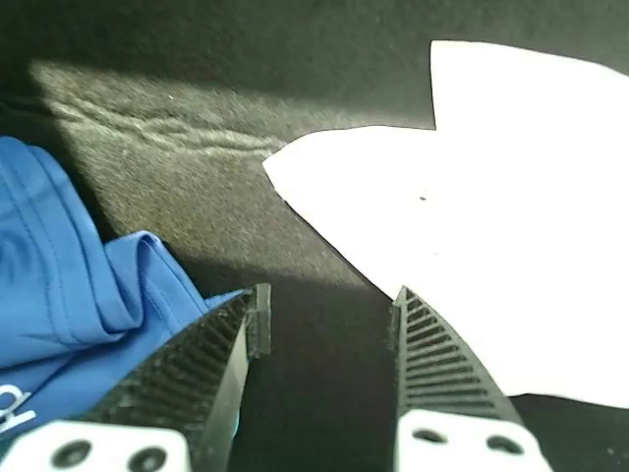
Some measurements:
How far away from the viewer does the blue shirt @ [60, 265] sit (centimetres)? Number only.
17.8
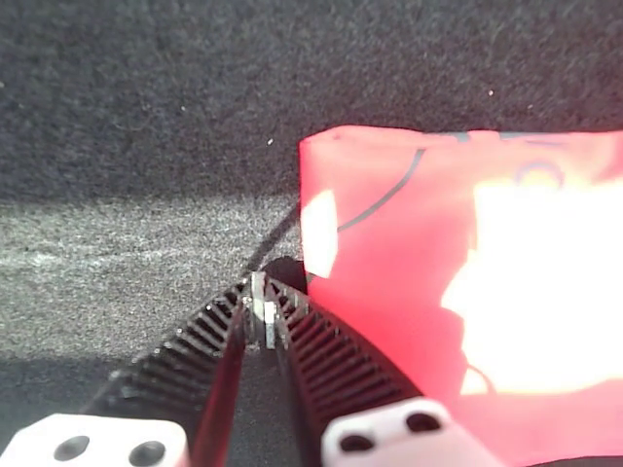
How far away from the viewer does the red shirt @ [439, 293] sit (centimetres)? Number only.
13.1
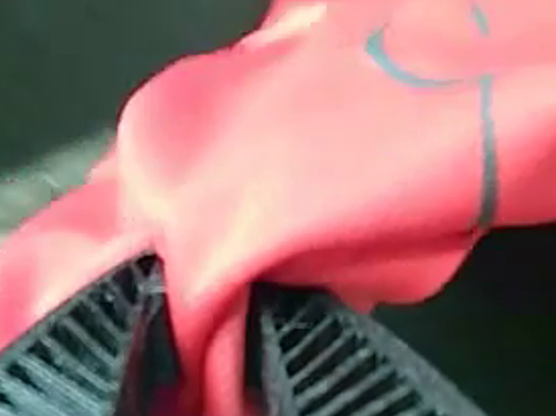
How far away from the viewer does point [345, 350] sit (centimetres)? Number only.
11.1
